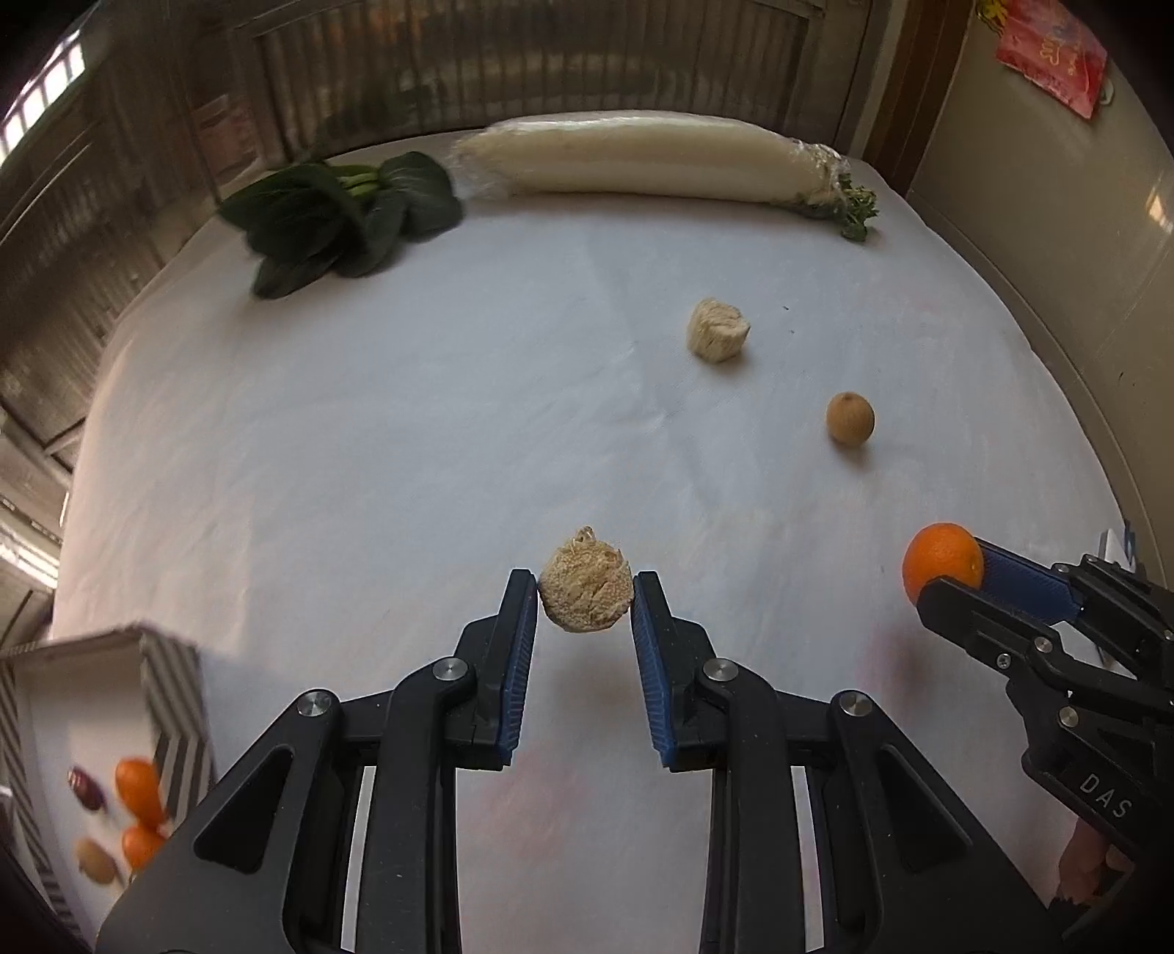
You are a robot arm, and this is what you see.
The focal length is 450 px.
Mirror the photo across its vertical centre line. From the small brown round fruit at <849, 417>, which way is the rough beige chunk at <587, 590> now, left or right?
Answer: Right.
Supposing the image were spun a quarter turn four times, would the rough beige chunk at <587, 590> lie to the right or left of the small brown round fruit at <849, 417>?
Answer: Left.
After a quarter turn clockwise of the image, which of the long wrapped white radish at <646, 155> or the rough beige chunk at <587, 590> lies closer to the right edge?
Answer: The long wrapped white radish.
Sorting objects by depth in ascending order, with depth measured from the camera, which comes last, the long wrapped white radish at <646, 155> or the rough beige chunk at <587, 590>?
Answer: The long wrapped white radish.
